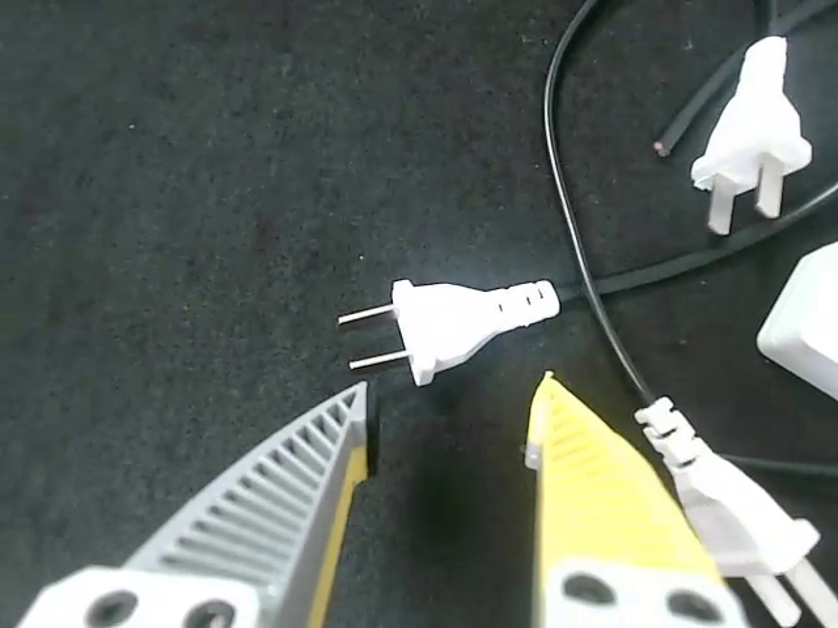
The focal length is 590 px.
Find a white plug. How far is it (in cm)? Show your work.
Location: (757, 147)
Edge pixels: (719, 121), (808, 163)
Size in the image = √((808 − 719)² + (163 − 121)²) = 98 px
Real size ≈ 2.3 cm
Distance = focal length × real size ÷ size in the image = 590 × 2.3 ÷ 98 = 13.8 cm
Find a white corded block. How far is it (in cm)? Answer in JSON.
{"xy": [799, 334], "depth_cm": 12.9}
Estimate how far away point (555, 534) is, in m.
0.088
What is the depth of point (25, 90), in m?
0.168
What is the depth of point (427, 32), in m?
0.166
